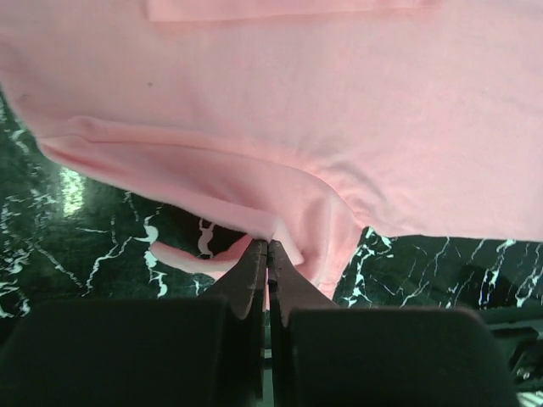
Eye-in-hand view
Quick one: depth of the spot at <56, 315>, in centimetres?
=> Maybe 3.4 centimetres.
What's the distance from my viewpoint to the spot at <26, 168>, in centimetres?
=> That's 16.6 centimetres.
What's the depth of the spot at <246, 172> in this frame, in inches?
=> 7.9 inches, roughly.
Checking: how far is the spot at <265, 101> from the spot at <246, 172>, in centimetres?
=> My estimate is 4.3 centimetres.
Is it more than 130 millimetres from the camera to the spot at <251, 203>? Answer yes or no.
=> Yes.
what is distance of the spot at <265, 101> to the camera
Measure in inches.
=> Roughly 7.5 inches from the viewpoint.
